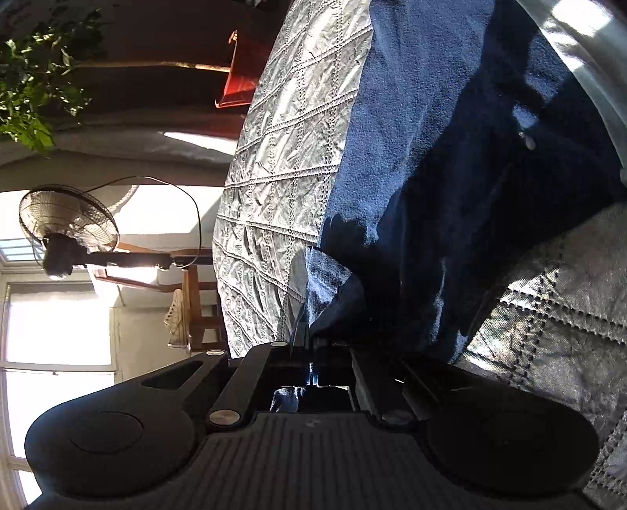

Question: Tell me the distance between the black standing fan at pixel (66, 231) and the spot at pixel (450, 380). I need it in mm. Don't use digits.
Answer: One thousand ninety-two millimetres.

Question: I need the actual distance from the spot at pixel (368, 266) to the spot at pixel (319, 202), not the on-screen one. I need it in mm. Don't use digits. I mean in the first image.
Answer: Seventy-six millimetres.

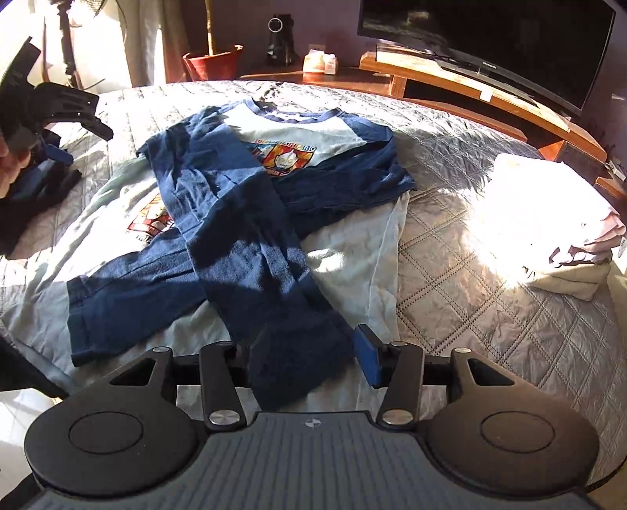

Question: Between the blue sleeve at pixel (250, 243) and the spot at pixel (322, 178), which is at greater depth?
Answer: The spot at pixel (322, 178).

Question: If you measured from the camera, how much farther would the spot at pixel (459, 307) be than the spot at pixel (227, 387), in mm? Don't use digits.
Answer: One hundred seventy-nine millimetres.

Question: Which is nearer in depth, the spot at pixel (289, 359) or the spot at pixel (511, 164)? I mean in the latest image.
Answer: The spot at pixel (289, 359).

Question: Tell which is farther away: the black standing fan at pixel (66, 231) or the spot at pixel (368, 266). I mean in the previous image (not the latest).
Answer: The black standing fan at pixel (66, 231).

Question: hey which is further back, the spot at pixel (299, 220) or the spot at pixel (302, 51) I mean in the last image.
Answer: The spot at pixel (302, 51).

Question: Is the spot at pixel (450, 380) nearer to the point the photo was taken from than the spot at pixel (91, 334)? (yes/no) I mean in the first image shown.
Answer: Yes.

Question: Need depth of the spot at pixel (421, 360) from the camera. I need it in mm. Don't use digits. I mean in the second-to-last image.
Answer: Eighty-one millimetres.

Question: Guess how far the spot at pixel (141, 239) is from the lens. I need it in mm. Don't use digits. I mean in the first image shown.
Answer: One thousand sixty-two millimetres.

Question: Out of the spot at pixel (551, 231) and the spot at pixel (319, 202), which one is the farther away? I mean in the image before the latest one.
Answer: The spot at pixel (319, 202).

